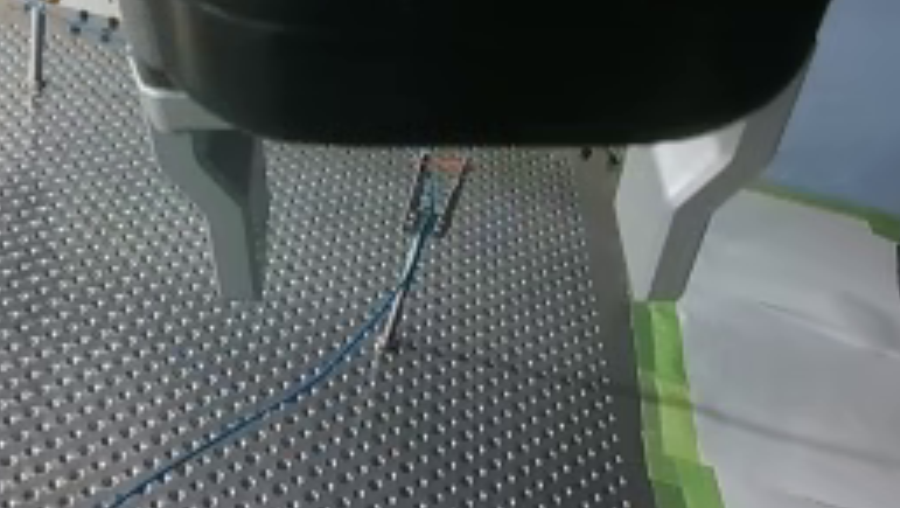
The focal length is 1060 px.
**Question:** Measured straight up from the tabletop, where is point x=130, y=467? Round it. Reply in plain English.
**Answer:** Measured up from the tabletop, point x=130, y=467 is at 0 cm.

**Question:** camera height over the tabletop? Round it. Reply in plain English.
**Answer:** The camera is 52 cm above the tabletop.

